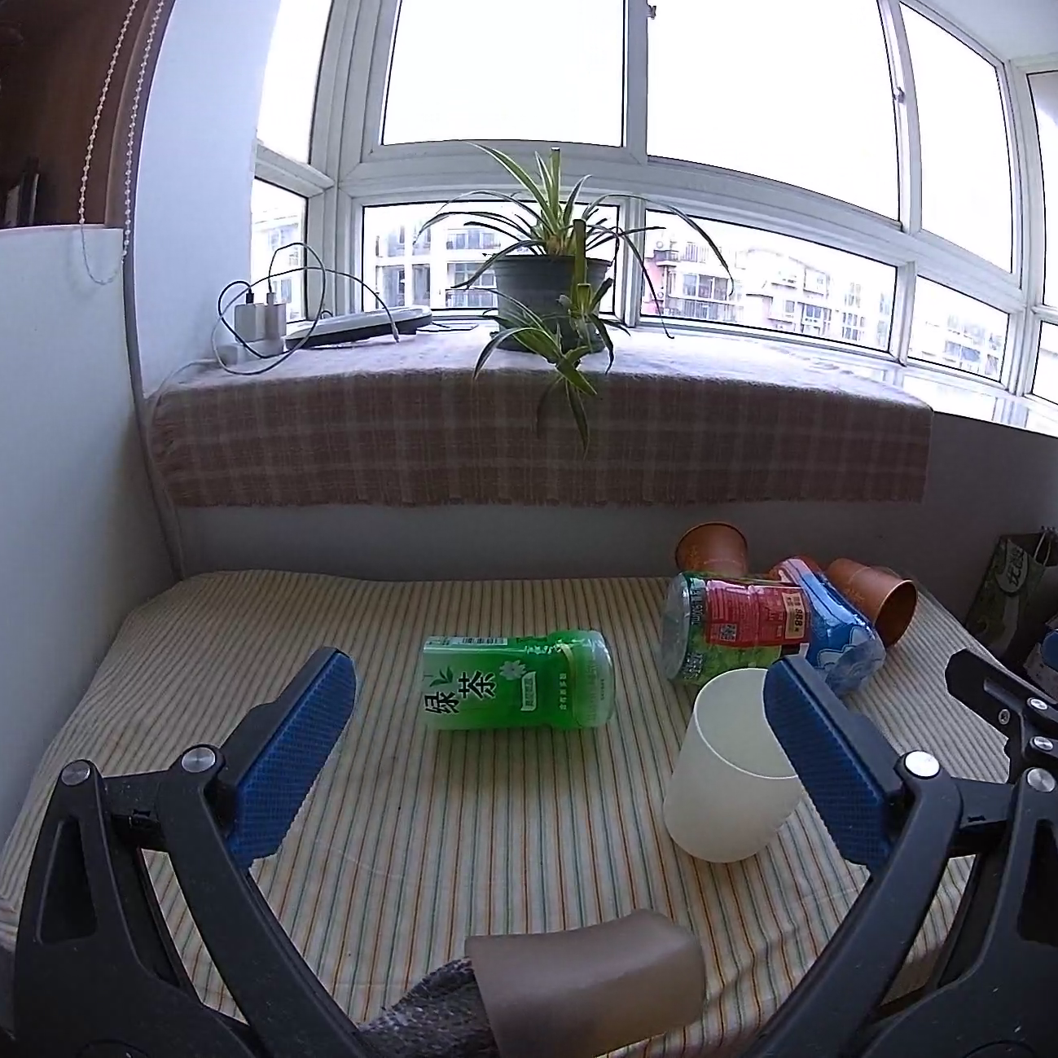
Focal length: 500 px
The potted plant lies at roughly 20 inches from the camera.
From the white cup near (725,774) to the green tea bottle near (517,684) it is 5 inches.
In real life, the green tea bottle is about 5 inches long.
The nearer to the camera, of the white cup and the green tea bottle, is the white cup.
